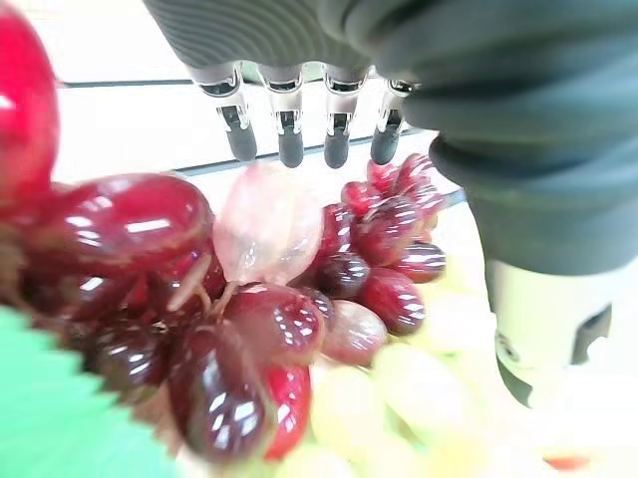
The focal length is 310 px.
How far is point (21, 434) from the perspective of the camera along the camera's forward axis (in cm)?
7.6

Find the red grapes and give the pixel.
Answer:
(268, 298)

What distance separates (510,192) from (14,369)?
12.7cm

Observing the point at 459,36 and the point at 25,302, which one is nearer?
the point at 459,36

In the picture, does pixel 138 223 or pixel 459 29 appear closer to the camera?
pixel 459 29

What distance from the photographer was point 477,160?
6.3 cm

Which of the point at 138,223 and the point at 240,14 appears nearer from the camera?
the point at 240,14

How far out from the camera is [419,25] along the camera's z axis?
4.8 centimetres

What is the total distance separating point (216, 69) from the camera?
93mm

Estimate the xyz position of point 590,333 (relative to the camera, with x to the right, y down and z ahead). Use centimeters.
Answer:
(7.0, 2.0, 8.3)

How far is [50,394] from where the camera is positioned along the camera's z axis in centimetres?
8.4

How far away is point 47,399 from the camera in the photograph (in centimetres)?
8.3

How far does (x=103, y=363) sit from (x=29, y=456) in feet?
0.11

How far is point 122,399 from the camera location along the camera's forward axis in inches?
4.10

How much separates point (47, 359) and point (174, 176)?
7.4 cm

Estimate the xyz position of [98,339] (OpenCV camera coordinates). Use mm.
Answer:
(-80, 29, 110)

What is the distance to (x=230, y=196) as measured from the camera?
15.0cm

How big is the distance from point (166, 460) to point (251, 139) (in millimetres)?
128
